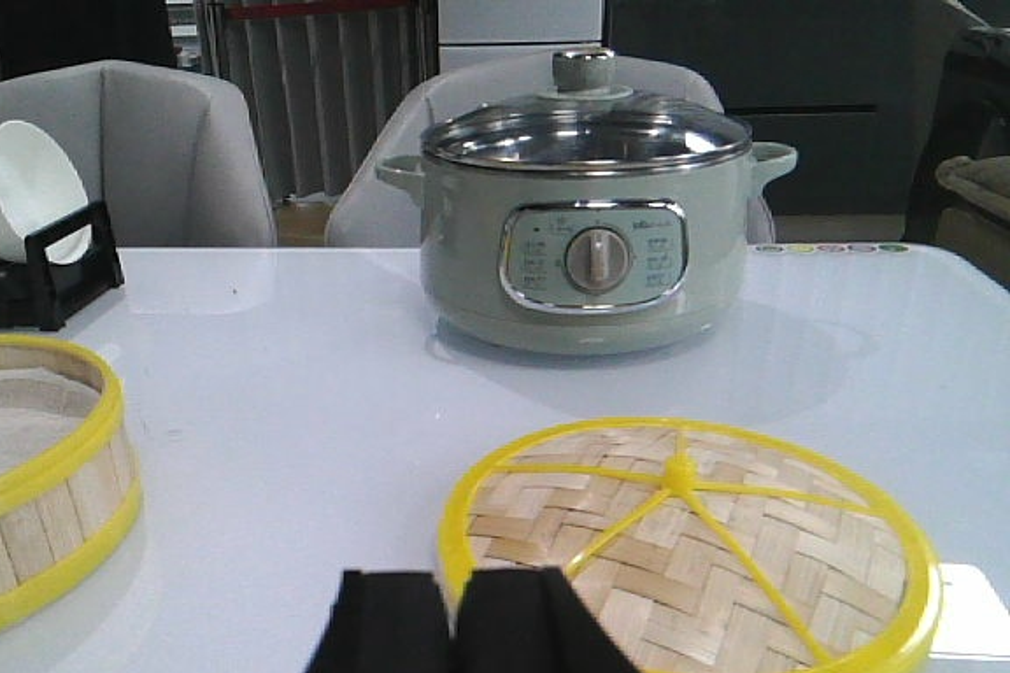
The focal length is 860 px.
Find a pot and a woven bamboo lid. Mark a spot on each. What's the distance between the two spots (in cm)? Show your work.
Pot: at (583, 202), depth ≈ 53.9 cm
Woven bamboo lid: at (761, 579), depth ≈ 34.7 cm
Gap in the image plane ≈ 19.9 cm
Depth gap = 53.9 - 34.7 = 19.2 cm
Distance = √(gap in the image plane² + depth gap²) = √(19.9² + 19.2²) = 27.7 cm
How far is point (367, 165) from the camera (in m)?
0.964
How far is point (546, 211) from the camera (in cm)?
54.3
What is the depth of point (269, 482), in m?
0.484
